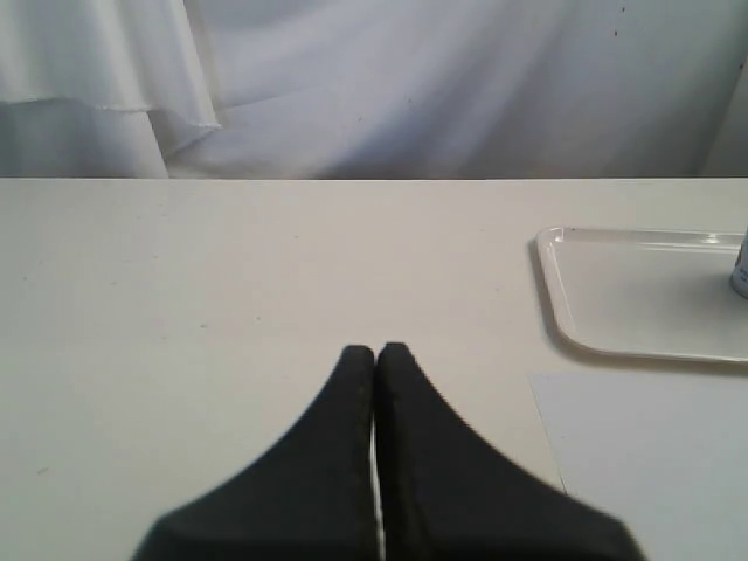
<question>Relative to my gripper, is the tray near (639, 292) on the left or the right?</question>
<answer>Right.</answer>
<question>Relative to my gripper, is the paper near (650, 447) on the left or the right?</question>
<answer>Right.</answer>
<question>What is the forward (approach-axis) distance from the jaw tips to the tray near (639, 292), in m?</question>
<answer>Approx. 0.344 metres.</answer>
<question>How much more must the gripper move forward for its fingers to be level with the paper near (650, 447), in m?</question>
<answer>Approx. 0.183 metres.</answer>
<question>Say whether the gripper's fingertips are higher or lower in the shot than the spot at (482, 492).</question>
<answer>Higher.</answer>
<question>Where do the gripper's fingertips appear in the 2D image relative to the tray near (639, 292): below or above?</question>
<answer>Below.</answer>
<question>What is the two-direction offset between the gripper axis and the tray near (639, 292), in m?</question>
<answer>0.223 metres right and 0.129 metres down.</answer>
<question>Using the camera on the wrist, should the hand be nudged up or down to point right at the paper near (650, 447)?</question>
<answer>Down.</answer>
